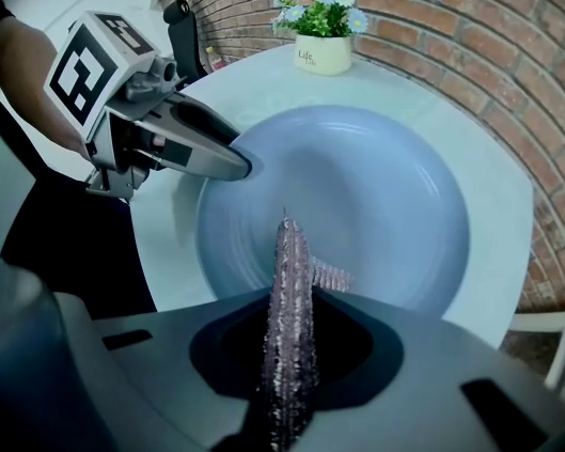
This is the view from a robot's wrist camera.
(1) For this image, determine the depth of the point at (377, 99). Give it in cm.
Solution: ~19.7 cm.
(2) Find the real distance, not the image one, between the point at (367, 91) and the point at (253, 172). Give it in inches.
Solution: ~10.3 in.
